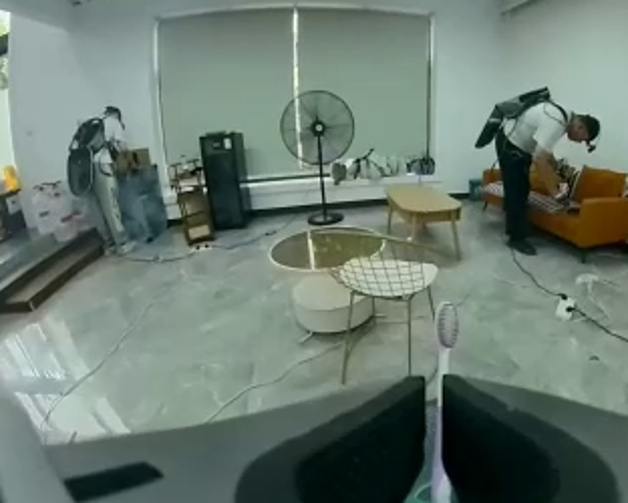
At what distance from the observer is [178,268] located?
108.74 inches

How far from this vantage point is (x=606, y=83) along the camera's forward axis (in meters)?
1.58

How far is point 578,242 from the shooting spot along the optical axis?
1.70m

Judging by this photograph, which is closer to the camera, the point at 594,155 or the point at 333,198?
the point at 594,155

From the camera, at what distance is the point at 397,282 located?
1.15m

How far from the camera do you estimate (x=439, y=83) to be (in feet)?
10.80

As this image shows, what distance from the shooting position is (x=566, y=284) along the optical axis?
153.5 cm

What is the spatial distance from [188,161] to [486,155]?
145.55 inches

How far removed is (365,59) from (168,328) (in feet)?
11.26

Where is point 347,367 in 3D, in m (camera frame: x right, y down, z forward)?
(0.133, 0.539, 1.394)

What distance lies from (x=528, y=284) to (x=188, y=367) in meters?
2.07

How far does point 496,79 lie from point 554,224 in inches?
97.48

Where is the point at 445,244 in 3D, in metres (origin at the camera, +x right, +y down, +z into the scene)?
(1.098, -0.053, 2.401)

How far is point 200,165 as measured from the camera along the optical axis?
3.61m

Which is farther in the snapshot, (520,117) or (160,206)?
(160,206)

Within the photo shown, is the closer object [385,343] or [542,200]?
[385,343]

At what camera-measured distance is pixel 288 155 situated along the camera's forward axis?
3.85m

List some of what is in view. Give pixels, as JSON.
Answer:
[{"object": "toothbrush", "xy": [437, 395]}]
